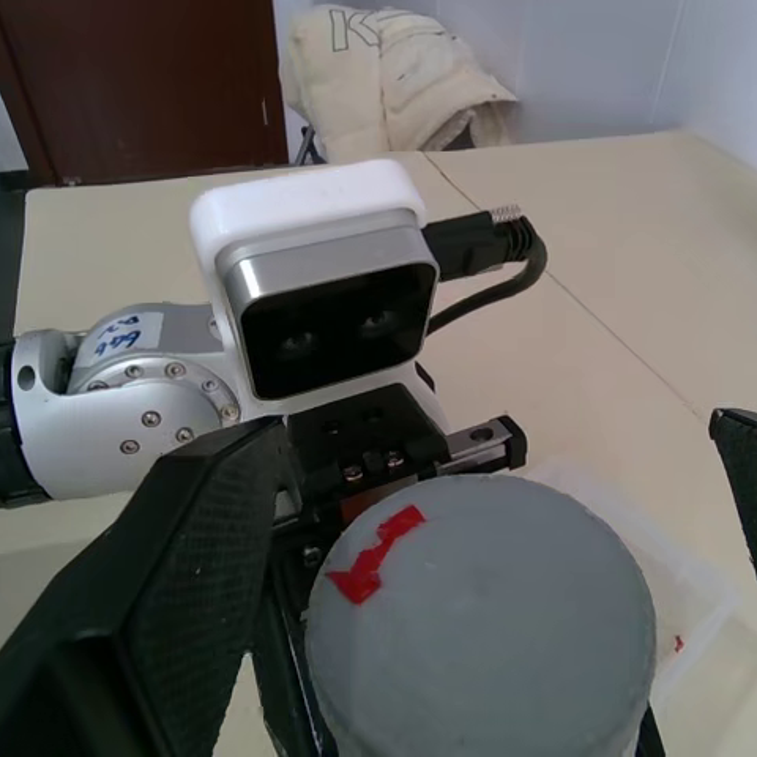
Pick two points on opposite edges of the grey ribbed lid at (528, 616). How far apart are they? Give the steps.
True span ≈ 4.3 cm
Endpoints: (309, 616), (653, 616)
Span in the image = 653 - 309 = 344 px
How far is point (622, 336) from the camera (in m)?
0.487
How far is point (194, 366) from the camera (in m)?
0.194
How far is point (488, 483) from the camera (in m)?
0.094
